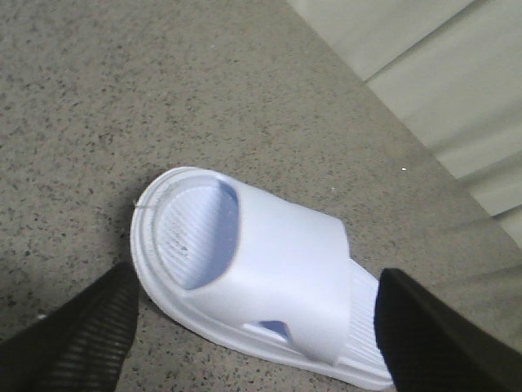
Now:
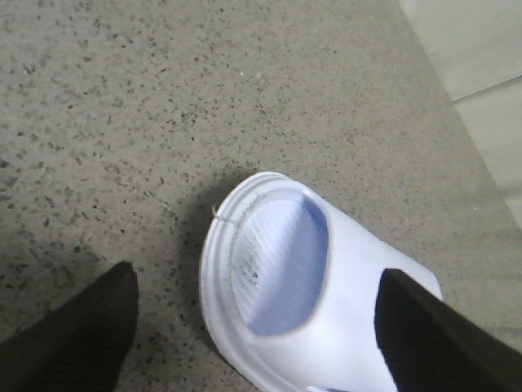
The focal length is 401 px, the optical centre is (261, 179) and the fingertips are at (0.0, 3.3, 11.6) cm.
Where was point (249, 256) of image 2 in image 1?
[175, 234]
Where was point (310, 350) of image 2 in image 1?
[234, 293]
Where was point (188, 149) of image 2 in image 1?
[109, 162]
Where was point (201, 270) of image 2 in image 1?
[132, 249]
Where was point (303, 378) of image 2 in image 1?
[234, 317]
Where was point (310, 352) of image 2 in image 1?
[234, 294]
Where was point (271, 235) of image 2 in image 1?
[194, 216]
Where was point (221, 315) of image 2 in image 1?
[155, 279]
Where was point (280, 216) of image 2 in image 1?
[201, 200]
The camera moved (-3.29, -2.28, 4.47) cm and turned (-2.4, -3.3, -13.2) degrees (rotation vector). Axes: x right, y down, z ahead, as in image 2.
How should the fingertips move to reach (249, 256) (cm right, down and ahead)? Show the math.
In image 1: (175, 234)
Lens distortion: small
With the camera's turn undone = (175, 234) rotated by (2.4, 3.3, 13.2) degrees = (191, 198)
Disparity in x = 191 - 249 = -58 px
Pixels from centre = 191 - 261 = -70 px
Depth = (focal length · move right - pixels from centre · move ahead) / disparity = (401 · (-3.29) - (-70) · 4.47) / (-58) = (-1319.29 - (-312.9)) / (-58) = -1006.39 / (-58) = 17.4 cm
Right of the camera = (x - centre x) · depth / focal length = (249 - 261) · 17.4 / 401 = -0.5 cm
Down from the camera = (y - centre y) · depth / focal length = (256 - 179) · 17.4 / 401 = 3.3 cm
From the fingertips = (right, down, depth) - fingertips = (-0.5, 3.3, 17.4) - (0.0, 3.3, 11.6) = (-0.5, 0.0, 5.8) cm
Between the fingers? no
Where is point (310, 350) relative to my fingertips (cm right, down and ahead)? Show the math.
In image 1: (234, 293)
Lens distortion: small
With the camera's turn undone = (234, 293) rotated by (2.4, 3.3, 13.2) degrees = (234, 268)
Disparity in y = 268 - 350 = -82 px
Pixels from centre = 268 - 179 = 89 px
Depth = (focal length · move down - pixels from centre · move ahead) / disparity = (401 · (-2.28) - 89 · 4.47) / (-82) = (-914.28 - 397.83) / (-82) = -1312.11 / (-82) = 16.0 cm
Right of the camera = (x - centre x) · depth / focal length = (310 - 261) · 16.0 / 401 = 2.0 cm
Down from the camera = (y - centre y) · depth / focal length = (350 - 179) · 16.0 / 401 = 6.8 cm
From the fingertips = (right, down, depth) - fingertips = (2.0, 6.8, 16.0) - (0.0, 3.3, 11.6) = (2.0, 3.5, 4.4) cm
Between the fingers? no
